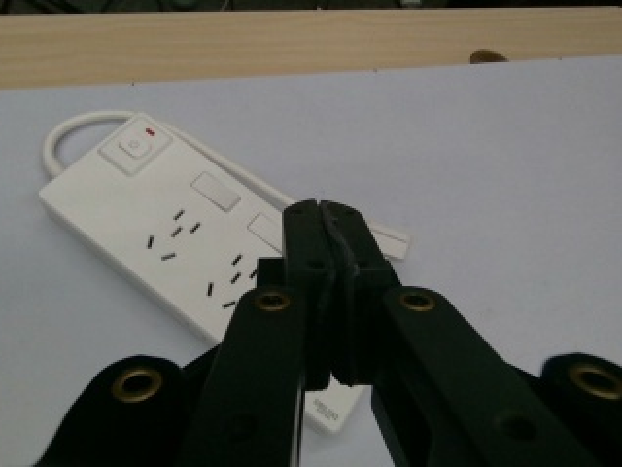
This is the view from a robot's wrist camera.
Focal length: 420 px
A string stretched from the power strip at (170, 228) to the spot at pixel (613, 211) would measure 13.8 inches.
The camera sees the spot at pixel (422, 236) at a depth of 12.0 inches.
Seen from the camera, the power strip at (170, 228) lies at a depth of 9.5 inches.
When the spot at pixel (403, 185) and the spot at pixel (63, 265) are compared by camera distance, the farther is the spot at pixel (403, 185).
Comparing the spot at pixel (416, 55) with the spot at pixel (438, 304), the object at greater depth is the spot at pixel (416, 55).
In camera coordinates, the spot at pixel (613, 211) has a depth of 14.1 inches.
